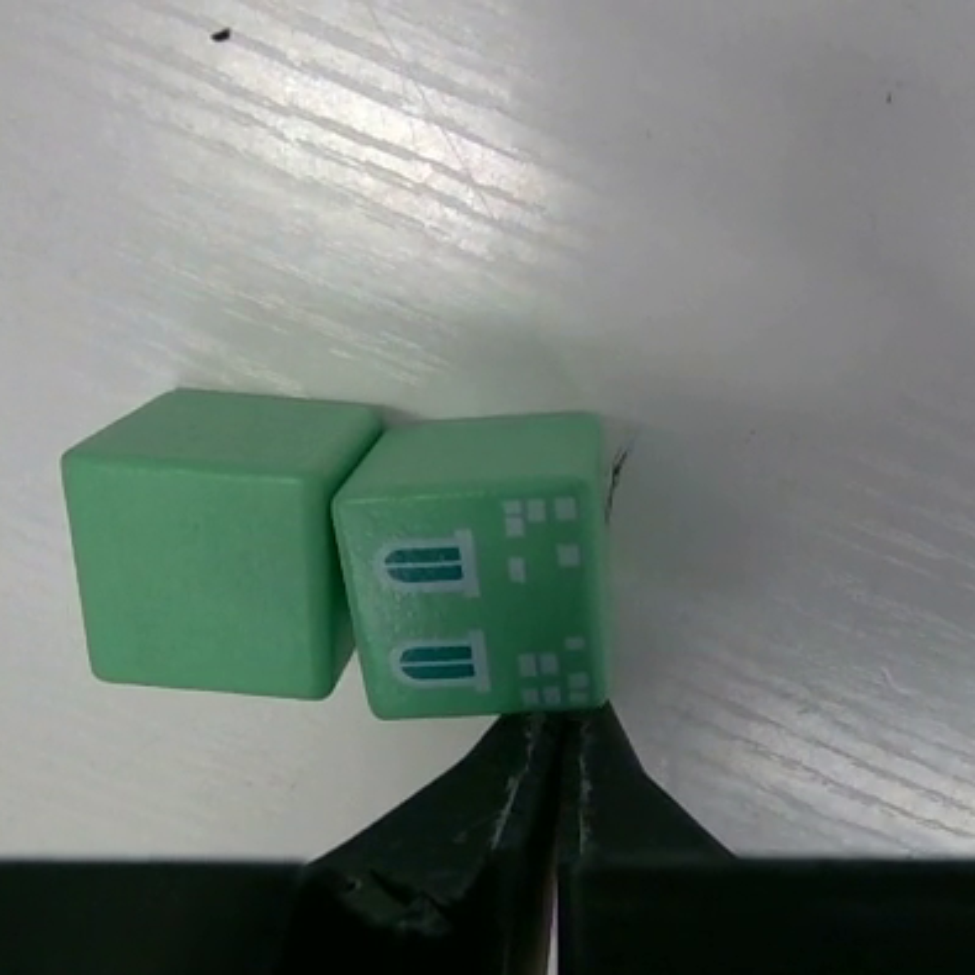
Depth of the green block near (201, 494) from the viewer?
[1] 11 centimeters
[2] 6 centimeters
1

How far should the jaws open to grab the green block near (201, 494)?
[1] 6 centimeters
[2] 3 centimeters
2

